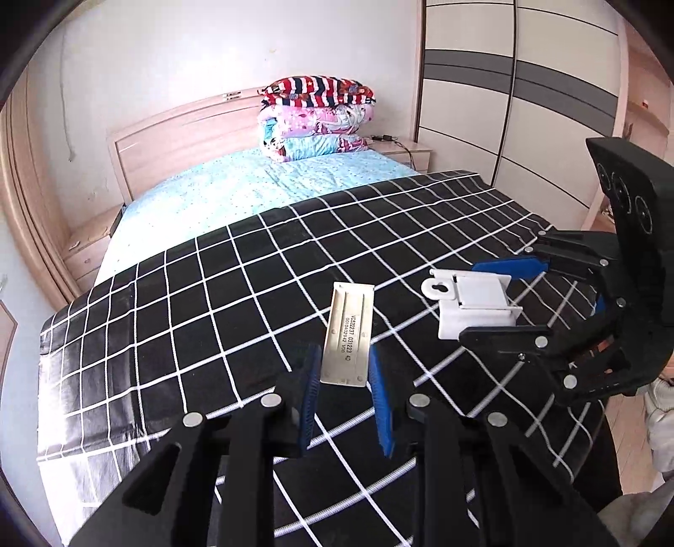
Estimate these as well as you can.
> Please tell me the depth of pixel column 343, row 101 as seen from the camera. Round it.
123 cm, roughly.
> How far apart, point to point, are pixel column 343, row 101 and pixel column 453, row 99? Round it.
About 101 cm apart.
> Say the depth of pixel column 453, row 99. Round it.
Roughly 152 cm.
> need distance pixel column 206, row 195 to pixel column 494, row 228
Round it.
I get 119 cm.
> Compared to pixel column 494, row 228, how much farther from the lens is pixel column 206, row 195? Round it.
by 70 cm
